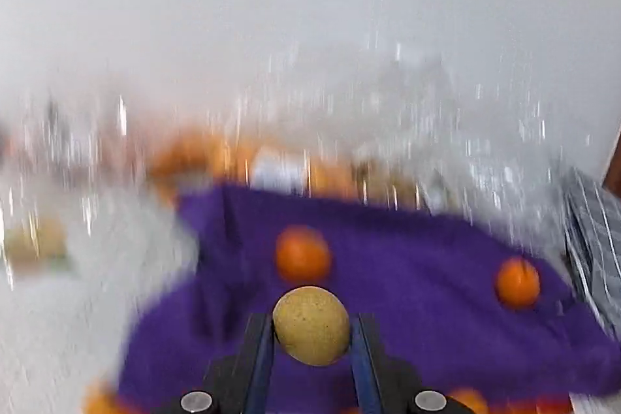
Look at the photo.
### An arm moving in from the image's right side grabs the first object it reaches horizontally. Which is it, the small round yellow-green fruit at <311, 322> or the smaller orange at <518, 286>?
the smaller orange

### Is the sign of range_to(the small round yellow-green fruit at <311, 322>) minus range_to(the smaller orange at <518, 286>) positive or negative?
negative

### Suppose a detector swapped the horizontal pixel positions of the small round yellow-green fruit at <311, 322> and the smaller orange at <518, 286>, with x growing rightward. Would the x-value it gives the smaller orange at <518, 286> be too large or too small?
too small

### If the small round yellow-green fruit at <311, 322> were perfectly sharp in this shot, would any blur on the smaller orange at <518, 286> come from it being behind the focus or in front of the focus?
behind the focus

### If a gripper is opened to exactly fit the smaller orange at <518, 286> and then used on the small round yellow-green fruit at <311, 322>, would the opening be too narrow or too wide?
too wide

